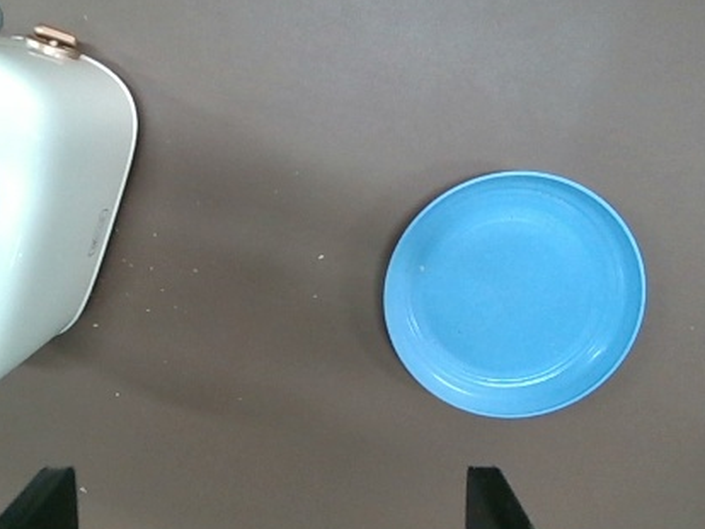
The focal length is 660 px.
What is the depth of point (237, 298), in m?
0.546
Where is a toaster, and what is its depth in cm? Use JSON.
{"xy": [12, 130], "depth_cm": 36.0}
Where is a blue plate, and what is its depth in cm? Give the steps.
Position in the image: (516, 279)
Edges: (385, 295), (644, 295)
Size in the image = 644 - 385 = 259 px
Physical size ≈ 19.9 cm
Depth = focal length * physical size / size in the image = 660 * 19.9 / 259 = 50.7 cm
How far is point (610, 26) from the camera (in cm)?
48.7
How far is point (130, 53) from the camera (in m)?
0.508
